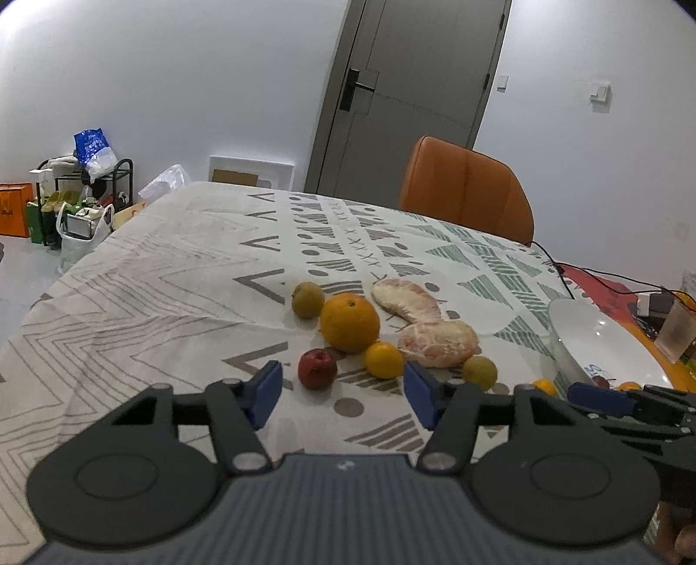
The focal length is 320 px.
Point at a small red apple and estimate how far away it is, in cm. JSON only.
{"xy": [318, 368], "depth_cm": 18.2}
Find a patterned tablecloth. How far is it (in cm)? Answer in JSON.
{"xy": [182, 286], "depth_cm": 23.1}
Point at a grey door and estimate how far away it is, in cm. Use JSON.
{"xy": [413, 96], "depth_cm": 146.1}
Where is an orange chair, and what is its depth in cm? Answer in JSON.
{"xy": [465, 194], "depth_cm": 84.4}
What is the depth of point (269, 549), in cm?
3.6
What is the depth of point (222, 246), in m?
0.301
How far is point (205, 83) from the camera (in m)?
1.264
